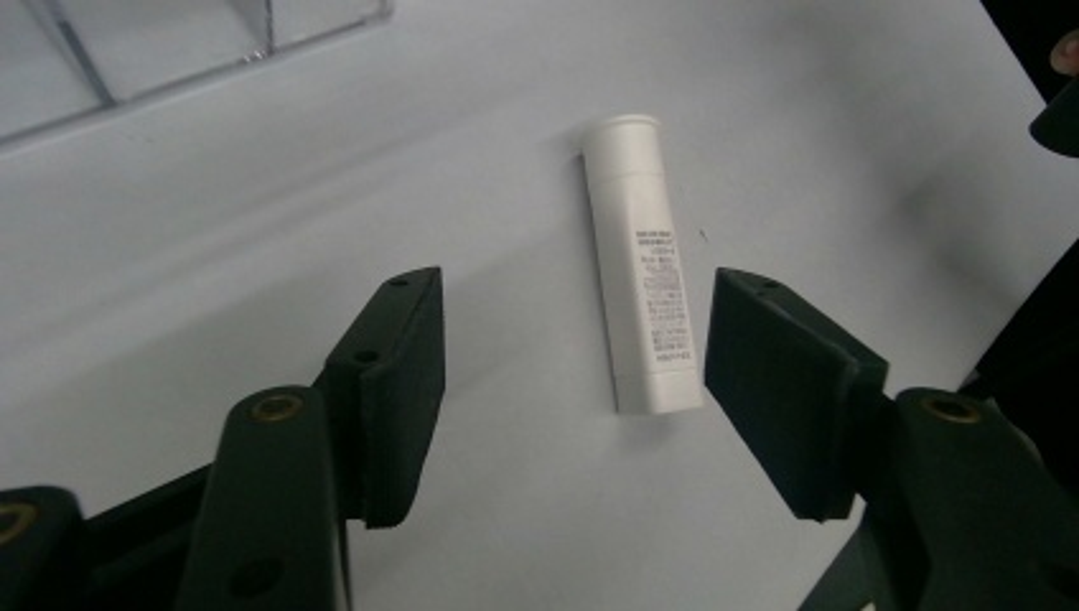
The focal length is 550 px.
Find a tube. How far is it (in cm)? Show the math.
Position in the image: (642, 291)
Opposite edges: (620, 118), (660, 413)
Size in the image = √((660 - 620)² + (413 - 118)²) = 298 px
Physical size ≈ 9.5 cm
Depth = focal length × physical size / size in the image = 550 × 9.5 / 298 = 17.5 cm
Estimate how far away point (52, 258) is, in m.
0.12
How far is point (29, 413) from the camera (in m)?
0.12
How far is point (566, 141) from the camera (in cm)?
18.9
